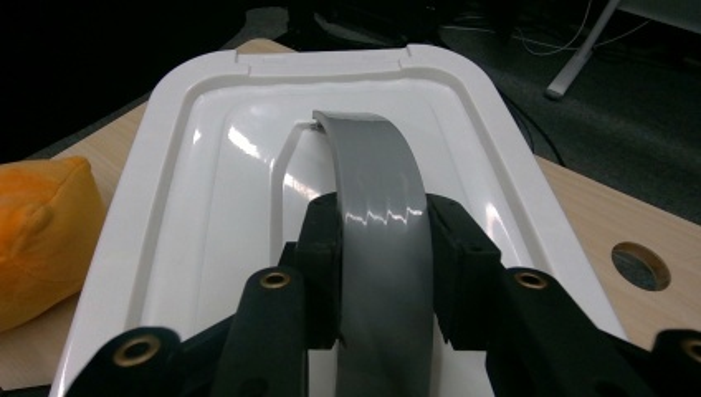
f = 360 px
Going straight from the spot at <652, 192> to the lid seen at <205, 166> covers 152.5 centimeters.
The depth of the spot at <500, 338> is 7.1 centimeters.
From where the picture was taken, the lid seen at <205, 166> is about 20.8 centimeters away.
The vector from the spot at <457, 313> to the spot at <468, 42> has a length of 196.5 centimeters.
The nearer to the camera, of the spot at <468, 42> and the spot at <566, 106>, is the spot at <566, 106>.
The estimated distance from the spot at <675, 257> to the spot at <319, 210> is 40.3 centimeters.
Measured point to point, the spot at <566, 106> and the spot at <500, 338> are 173.0 centimeters apart.
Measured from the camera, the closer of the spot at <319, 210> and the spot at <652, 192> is the spot at <319, 210>.
